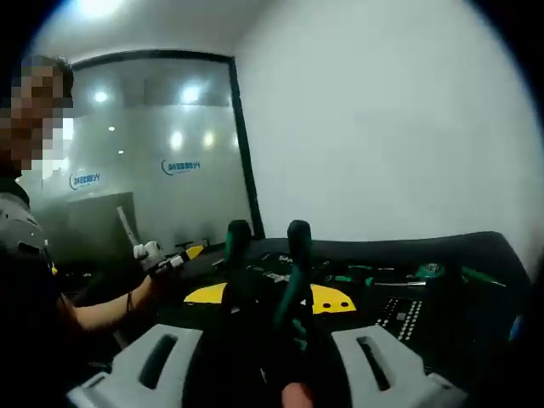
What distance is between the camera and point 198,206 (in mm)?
1015

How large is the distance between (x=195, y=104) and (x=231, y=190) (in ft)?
2.23

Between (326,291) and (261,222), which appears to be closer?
(326,291)

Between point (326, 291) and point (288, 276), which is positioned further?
point (288, 276)

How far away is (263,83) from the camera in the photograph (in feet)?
3.15

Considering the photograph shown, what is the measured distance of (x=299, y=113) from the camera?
78.5 centimetres

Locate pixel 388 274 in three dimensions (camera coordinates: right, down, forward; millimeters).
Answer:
(219, 133, 264)

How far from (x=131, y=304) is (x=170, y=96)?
4.030 feet

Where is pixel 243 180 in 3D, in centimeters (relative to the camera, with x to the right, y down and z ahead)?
(-18.3, -15.1, 120.7)

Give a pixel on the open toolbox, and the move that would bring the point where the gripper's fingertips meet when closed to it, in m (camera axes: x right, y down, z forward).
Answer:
(408, 297), offset (0.183, 0.079, 0.043)

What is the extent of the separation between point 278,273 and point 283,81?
936 millimetres

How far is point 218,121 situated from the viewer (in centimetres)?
113.0

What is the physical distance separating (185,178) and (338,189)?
83.9 centimetres

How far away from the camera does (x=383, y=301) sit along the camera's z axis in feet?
0.63

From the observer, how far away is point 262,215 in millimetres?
1183

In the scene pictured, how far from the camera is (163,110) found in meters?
0.91

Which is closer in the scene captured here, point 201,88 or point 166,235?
point 166,235

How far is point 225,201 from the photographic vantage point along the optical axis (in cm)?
111.9
